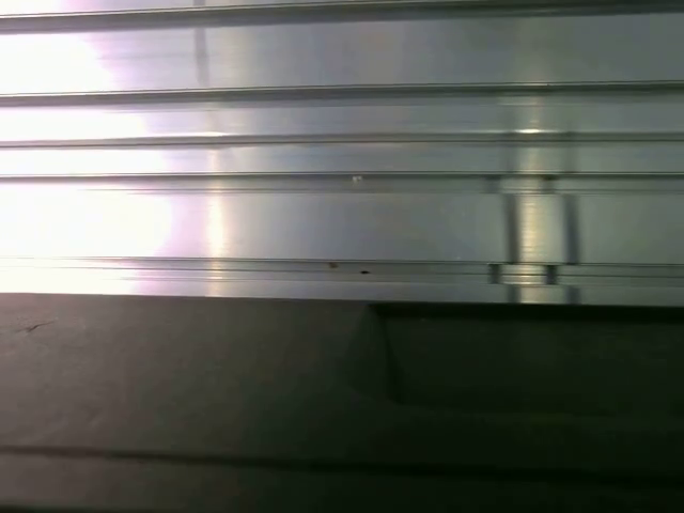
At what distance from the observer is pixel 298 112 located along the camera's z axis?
21.5cm

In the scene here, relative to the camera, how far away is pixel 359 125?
21.4 cm
